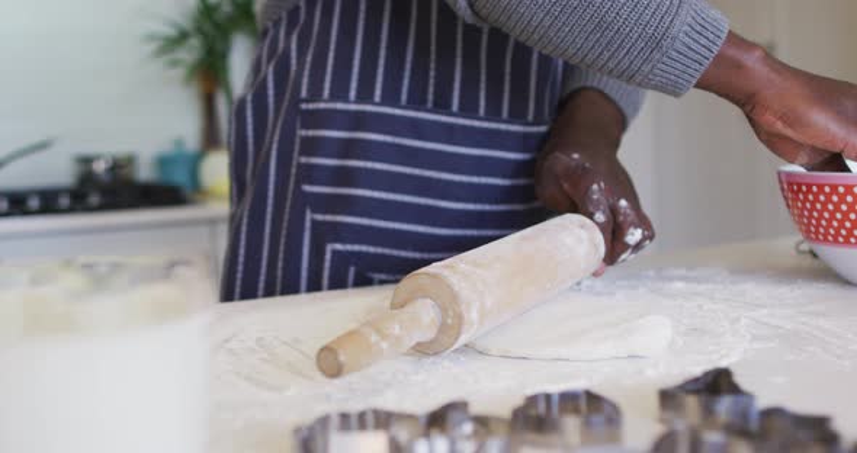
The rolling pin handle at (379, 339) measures 3 cm across.
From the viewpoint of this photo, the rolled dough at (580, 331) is 107 cm away.
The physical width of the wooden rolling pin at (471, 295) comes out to 6 cm.
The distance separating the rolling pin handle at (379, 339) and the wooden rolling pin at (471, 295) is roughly 12 cm.
